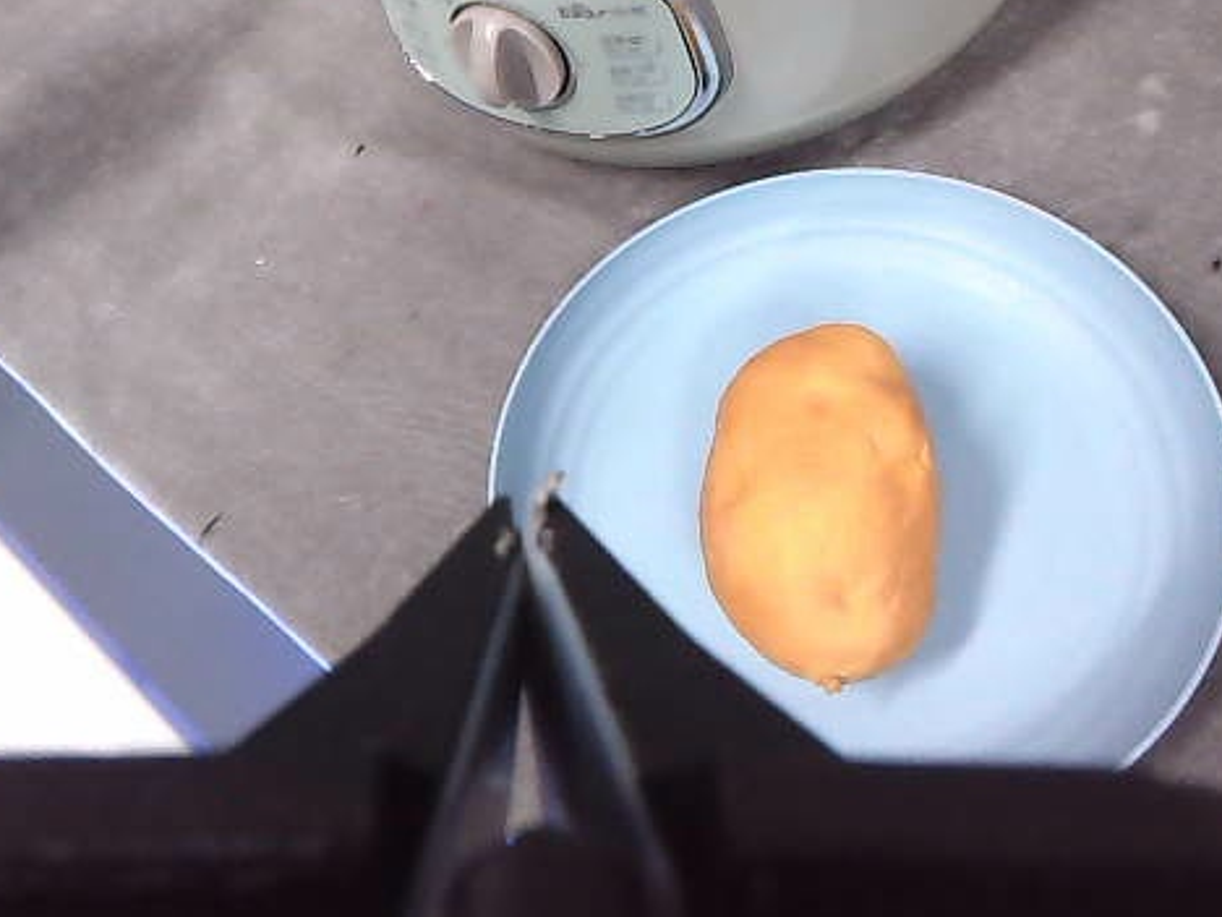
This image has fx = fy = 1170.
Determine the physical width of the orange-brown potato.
Approx. 5.7 centimeters.
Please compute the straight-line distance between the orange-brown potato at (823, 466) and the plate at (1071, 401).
Approx. 9.5 centimeters.
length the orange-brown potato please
Approx. 9.2 centimeters.
